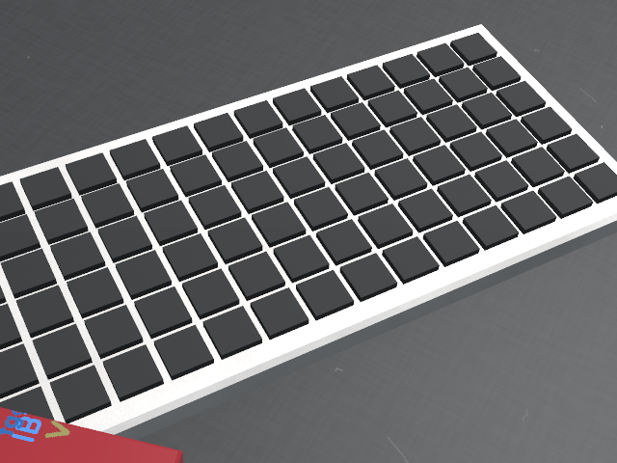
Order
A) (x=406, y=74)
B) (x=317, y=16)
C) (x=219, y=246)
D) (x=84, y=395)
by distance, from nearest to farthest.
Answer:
(x=84, y=395) < (x=219, y=246) < (x=406, y=74) < (x=317, y=16)

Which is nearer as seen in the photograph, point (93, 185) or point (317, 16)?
point (93, 185)

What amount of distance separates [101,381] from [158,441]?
0.029 metres

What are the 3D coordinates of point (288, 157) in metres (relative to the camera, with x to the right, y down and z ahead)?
(-0.008, -0.031, 0.396)

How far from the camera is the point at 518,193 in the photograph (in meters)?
0.393

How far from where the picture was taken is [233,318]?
0.342 meters

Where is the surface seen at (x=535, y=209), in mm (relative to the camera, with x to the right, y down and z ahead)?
(92, -9, 384)

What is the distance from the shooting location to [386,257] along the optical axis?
1.201 feet

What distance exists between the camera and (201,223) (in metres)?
0.372

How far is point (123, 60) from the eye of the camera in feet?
1.490

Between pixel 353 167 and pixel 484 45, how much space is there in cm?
10.5

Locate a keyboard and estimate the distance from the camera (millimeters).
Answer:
(283,231), 370 millimeters

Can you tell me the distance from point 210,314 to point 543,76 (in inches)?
8.62

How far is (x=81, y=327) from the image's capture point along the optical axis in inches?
13.39

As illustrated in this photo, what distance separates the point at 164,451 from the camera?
223 mm

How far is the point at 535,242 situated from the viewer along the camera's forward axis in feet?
1.237

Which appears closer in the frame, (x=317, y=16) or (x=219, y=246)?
(x=219, y=246)

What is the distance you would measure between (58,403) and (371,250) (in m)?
0.131
